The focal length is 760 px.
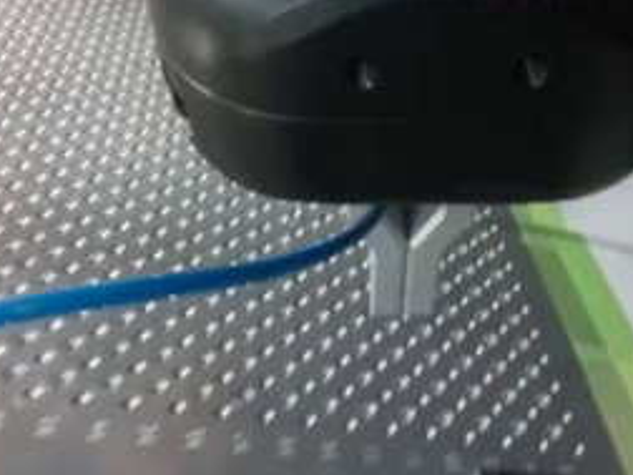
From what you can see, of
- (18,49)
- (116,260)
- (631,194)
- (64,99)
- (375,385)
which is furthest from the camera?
(631,194)

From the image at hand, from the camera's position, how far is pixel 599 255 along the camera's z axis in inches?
20.92

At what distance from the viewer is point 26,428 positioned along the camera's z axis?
12.32 inches

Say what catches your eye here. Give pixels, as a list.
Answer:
- cable (94,300)

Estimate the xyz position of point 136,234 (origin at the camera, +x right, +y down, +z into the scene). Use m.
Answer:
(-0.098, -0.001, 0.423)

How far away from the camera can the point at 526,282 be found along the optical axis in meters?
0.48

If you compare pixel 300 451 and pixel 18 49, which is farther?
pixel 18 49

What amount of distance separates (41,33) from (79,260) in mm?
251

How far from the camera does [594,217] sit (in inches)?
22.53

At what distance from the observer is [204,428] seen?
33.4cm

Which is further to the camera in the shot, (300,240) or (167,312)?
(300,240)

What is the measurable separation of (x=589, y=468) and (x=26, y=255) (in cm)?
30.0

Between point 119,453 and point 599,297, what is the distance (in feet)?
1.05

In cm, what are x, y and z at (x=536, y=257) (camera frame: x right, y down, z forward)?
(14.7, 1.3, 50.6)

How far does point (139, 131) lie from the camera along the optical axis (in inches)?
19.94

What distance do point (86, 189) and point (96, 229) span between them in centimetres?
3.7

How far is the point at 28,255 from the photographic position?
0.39 m

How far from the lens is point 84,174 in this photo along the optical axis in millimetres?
453
